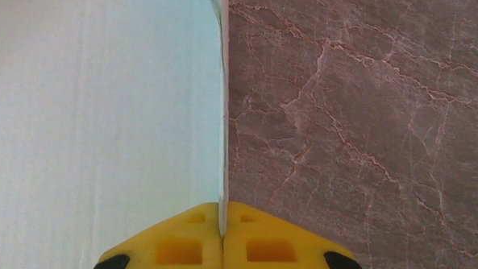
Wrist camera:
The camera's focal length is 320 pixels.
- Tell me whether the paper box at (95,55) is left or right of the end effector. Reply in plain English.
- To reach the paper box, the hand has to go left.
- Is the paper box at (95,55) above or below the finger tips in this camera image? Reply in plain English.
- In the camera image, the paper box at (95,55) is above the finger tips.
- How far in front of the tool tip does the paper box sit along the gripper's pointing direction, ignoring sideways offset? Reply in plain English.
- Ignoring sideways offset, the paper box is ahead of the fingertips along the tool axis by 5.8 centimetres.
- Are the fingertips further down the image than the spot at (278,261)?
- No.
